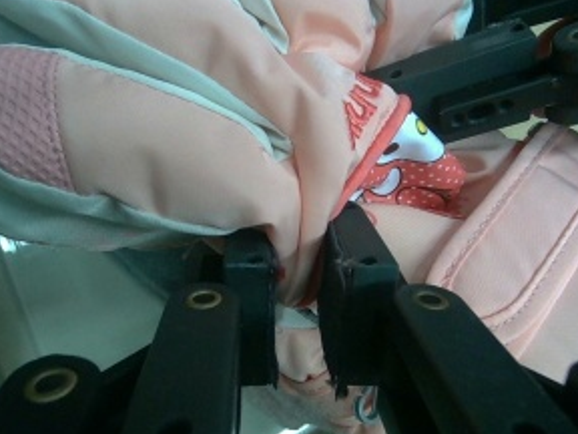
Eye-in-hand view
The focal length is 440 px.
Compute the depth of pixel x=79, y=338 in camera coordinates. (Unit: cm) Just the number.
17.5

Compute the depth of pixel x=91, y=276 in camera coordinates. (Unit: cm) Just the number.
18.5

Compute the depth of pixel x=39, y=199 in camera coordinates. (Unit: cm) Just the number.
7.4

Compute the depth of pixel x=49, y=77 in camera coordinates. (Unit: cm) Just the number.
6.9

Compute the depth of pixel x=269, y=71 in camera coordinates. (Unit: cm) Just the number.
8.2

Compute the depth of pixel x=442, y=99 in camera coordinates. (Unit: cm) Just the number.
9.5

